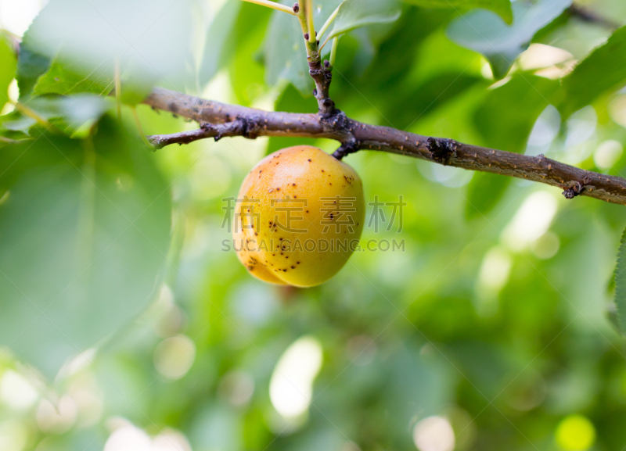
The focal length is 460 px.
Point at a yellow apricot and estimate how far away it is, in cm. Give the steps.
Pixel: (299, 217)
Opposite edges: (268, 281), (327, 155)
Apparent size = sqrt((327 - 268)**2 + (281 - 155)**2) = 139 px
Physical size ~ 4.4 cm
Distance = focal length * physical size / apparent size = 460 * 4.4 / 139 = 14.6 cm
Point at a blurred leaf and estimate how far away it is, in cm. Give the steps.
Pixel: (505, 134)
Opposite edges: (470, 218), (530, 76)
Apparent size = sqrt((530 - 470)**2 + (218 - 76)**2) = 154 px
Physical size ~ 6.2 cm
Distance = focal length * physical size / apparent size = 460 * 6.2 / 154 = 18.5 cm
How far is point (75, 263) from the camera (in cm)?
12.3
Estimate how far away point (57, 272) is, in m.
0.121
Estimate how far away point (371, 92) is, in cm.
18.7
